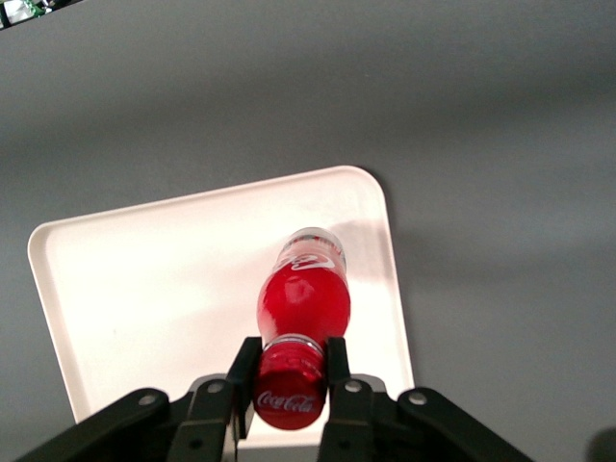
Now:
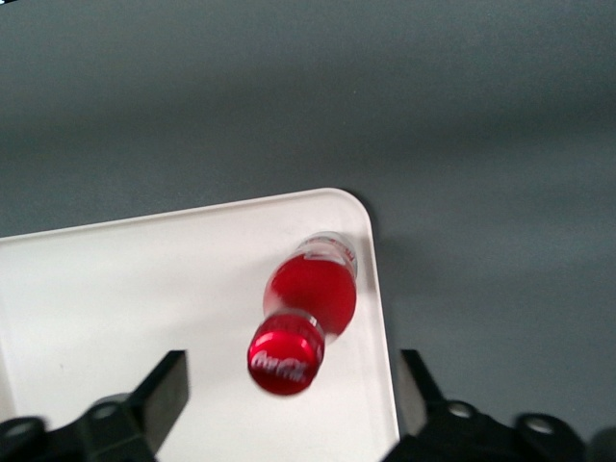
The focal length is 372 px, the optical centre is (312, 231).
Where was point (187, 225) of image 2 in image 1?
[218, 205]
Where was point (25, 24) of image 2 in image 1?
[70, 30]
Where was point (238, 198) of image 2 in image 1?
[262, 179]
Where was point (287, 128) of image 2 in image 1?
[305, 112]
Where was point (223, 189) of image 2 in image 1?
[249, 170]
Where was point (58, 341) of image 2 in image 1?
[109, 311]
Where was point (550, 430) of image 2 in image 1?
on the gripper
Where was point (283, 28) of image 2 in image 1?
[299, 19]
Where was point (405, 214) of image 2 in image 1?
[417, 188]
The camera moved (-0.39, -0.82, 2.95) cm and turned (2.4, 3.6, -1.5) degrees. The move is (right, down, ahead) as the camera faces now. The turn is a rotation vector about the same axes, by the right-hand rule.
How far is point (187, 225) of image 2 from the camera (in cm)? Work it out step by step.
In image 1: (218, 205)
Lens distortion: small
Corrected for the turn = (218, 205) rotated by (-2.4, -3.6, 1.5) degrees = (193, 217)
Shift in y = 217 - 225 = -8 px, too small to triangulate
Estimated depth ≈ 31.7 cm
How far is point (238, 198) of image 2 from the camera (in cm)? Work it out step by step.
In image 1: (262, 179)
Lens distortion: small
Corrected for the turn = (262, 179) rotated by (-2.4, -3.6, 1.5) degrees = (239, 193)
Shift in y = 193 - 198 = -5 px, too small to triangulate
Estimated depth ≈ 31.1 cm
